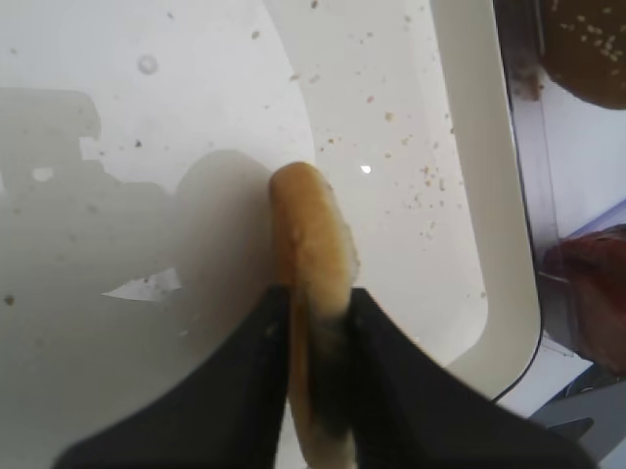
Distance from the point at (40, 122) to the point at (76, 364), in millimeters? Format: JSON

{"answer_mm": 76}

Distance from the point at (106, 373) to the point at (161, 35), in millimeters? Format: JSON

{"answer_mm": 110}

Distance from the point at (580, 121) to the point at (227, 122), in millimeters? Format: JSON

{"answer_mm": 196}

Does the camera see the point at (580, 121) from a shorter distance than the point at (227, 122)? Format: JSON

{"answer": false}

